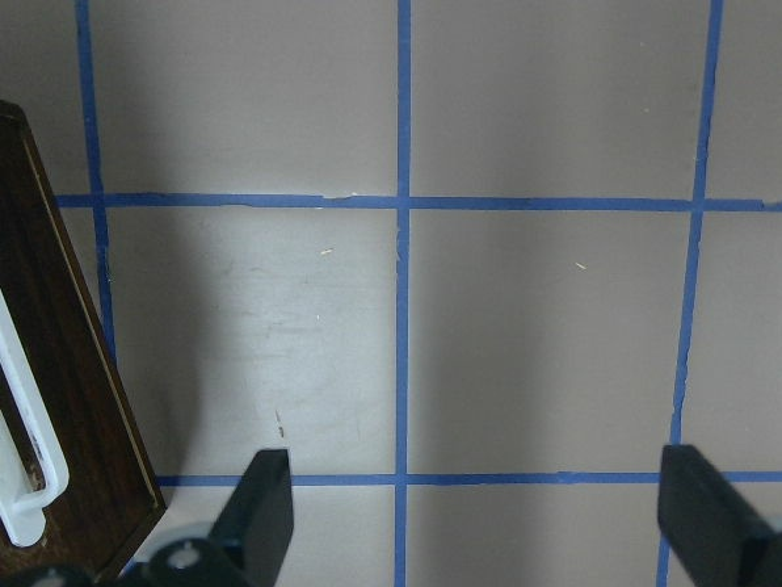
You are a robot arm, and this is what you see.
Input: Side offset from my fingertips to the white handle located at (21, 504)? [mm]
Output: 244 mm to the left
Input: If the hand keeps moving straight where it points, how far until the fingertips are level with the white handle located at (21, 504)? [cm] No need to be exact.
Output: 16 cm
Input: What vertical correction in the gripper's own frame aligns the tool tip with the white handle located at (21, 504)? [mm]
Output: 105 mm down
